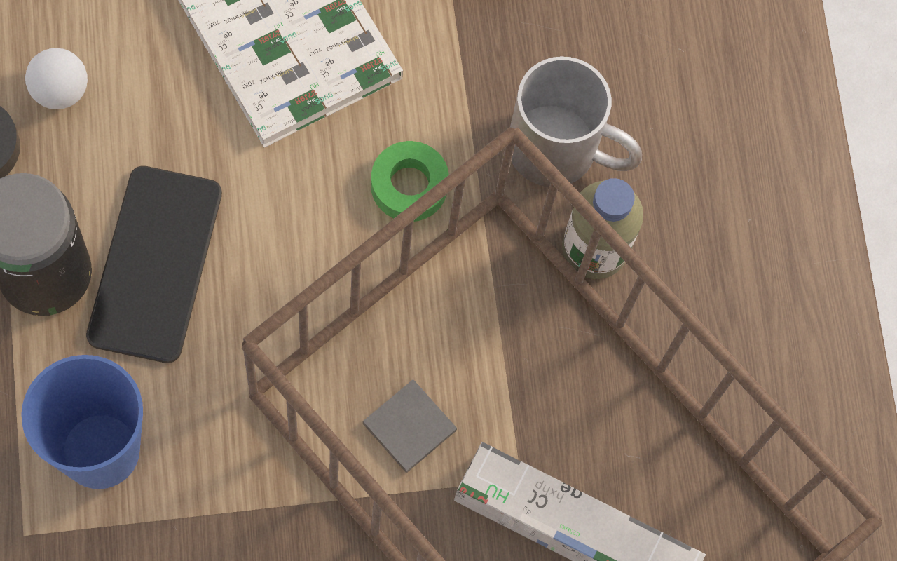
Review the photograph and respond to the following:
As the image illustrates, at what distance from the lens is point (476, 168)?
1.408m

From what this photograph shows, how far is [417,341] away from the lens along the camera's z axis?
1.507 meters

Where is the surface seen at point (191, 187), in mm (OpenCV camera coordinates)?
(-206, -75, 1529)

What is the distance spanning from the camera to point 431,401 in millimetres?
1483

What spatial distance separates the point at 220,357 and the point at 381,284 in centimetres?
13.9

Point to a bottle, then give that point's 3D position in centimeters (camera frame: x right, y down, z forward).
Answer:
[616,214], at (12.6, -5.0, 143.2)

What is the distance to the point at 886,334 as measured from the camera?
2.435m

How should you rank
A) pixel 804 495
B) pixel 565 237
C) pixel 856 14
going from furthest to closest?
pixel 856 14 > pixel 565 237 > pixel 804 495

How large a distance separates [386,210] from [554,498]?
274 mm

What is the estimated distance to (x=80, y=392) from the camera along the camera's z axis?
4.665ft

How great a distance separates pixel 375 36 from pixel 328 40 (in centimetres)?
4.0

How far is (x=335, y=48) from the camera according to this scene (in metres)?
1.567

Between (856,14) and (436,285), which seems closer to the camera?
(436,285)

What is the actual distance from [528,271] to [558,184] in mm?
143

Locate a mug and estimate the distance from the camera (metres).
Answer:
(567, 114), 1.575 metres

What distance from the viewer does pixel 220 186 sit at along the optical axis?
5.027ft

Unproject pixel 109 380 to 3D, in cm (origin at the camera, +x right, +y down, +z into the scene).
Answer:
(-24.9, 7.3, 139.8)

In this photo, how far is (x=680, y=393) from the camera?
1.494 meters

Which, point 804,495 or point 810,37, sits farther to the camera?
point 810,37
